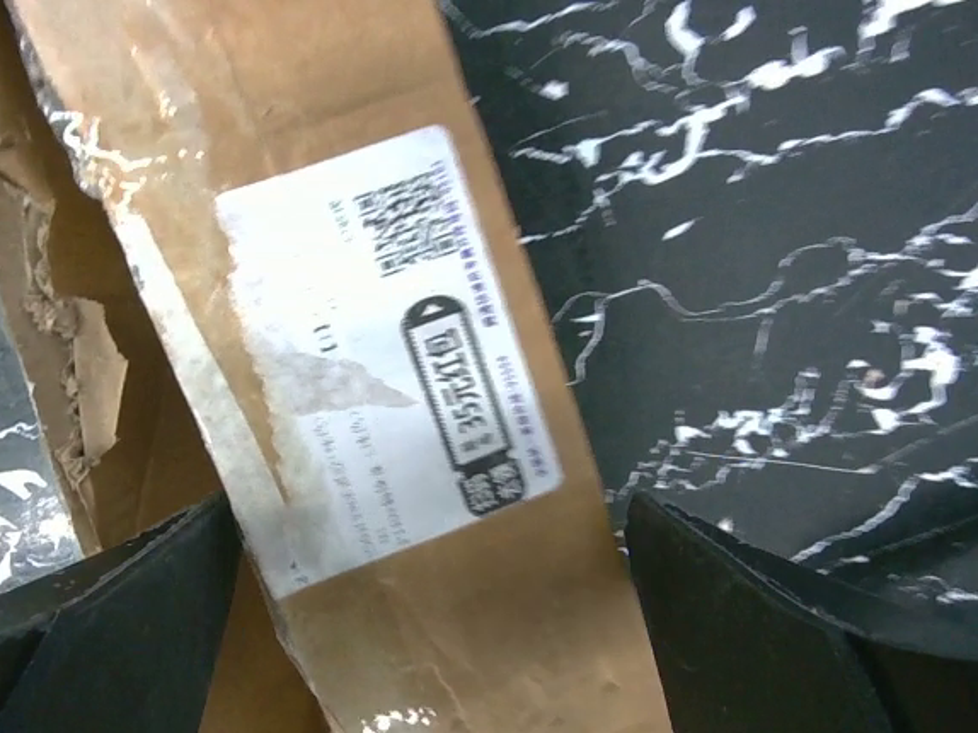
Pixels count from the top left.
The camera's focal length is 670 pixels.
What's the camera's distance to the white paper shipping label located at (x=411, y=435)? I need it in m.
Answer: around 0.131 m
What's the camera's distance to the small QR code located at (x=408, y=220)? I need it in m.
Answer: around 0.128 m
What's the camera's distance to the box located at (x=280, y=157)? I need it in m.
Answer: around 0.122 m
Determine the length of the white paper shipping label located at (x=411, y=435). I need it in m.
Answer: around 0.074 m
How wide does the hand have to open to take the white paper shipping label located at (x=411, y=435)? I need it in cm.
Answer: around 5.0 cm
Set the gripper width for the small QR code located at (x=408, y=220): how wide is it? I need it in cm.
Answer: around 1.7 cm
